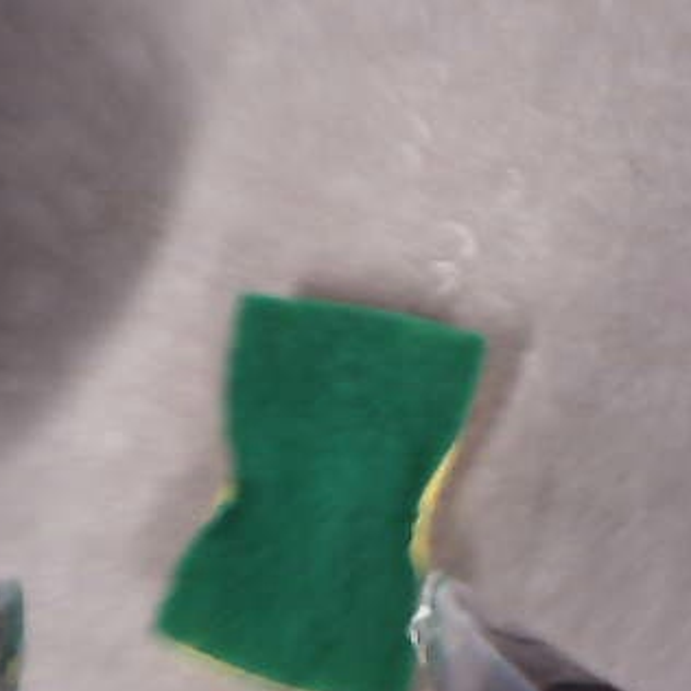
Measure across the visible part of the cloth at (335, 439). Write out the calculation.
Physical size ≈ 9.7 cm
Edges: (277, 683), (367, 306)
Size in pixels = √((367 - 277)² + (683 - 306)²) = 388 px
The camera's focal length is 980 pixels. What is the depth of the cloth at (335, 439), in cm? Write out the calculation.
Distance from the camera = focal length · physical size / size in pixels = 980 · 9.7 / 388 = 24.5 cm
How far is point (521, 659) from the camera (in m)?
0.107
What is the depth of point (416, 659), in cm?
24.2
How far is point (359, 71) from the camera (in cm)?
31.5
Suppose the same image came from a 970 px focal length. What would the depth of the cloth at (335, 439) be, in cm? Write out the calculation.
Distance from the camera = focal length · physical size / size in pixels = 970 · 9.7 / 388 = 24.2 cm
